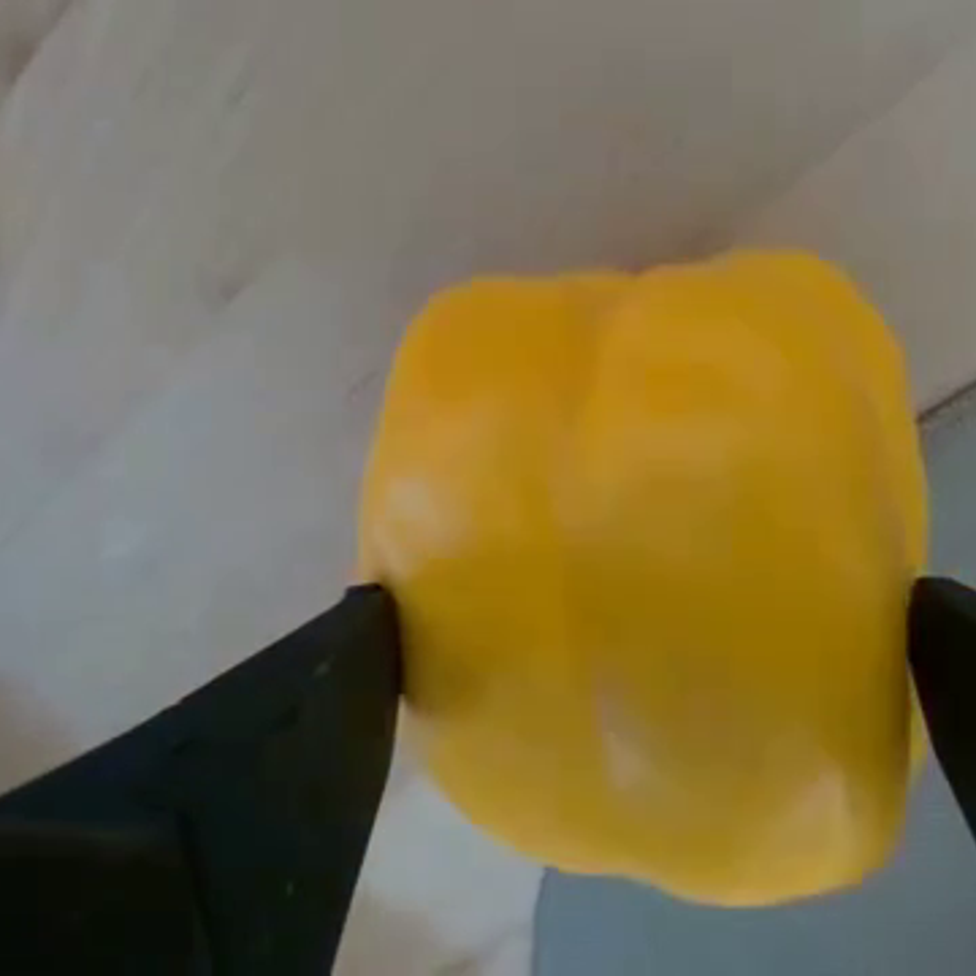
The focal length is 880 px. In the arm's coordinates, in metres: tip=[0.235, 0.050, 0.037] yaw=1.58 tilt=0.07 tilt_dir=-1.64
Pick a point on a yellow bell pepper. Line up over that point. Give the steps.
Yellow bell pepper: pixel (641, 554)
Spot straight below the gripper: (638, 637)
Gap right in the picture ≈ 0.000 m
Gap up in the picture ≈ 0.016 m
Picture right, in the arm's axes = (cos(yaw), sin(yaw)) = (cos(1.58), sin(1.58)) = (-0.009, 1.000)
Picture up, in the arm's axes = (-sin(yaw), cos(yaw)) = (-1.000, -0.009)
Move = gap right · picture right + gap up · picture up = 0.000 · (-0.009, 1.000) + 0.016 · (-1.000, -0.009) = (-0.016, 0.000) m
Target = tip + move = (0.235, 0.050) + (-0.016, 0.000) = (0.219, 0.050) m
Length of the move = √((-0.016)² + 0.000²) = 0.016 m
Lined up before moving (within 0.02 m)? 0.016 < 0.02, so yes
